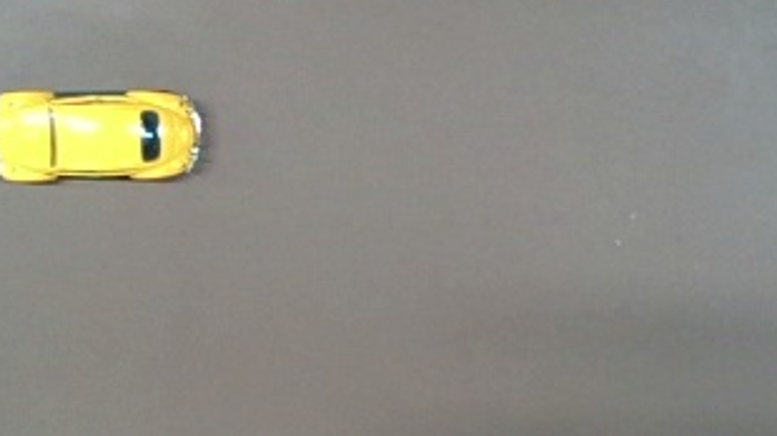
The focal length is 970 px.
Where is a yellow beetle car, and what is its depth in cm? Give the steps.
Location: (93, 136)
Opposite edges: (93, 94), (95, 179)
Size in the image = sqrt((95 - 93)**2 + (179 - 94)**2) = 85 px
True size ~ 4.3 cm
Distance = focal length * true size / size in the image = 970 * 4.3 / 85 = 49.1 cm
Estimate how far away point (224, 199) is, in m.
0.527
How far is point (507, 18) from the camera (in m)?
0.519
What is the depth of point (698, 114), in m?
0.524
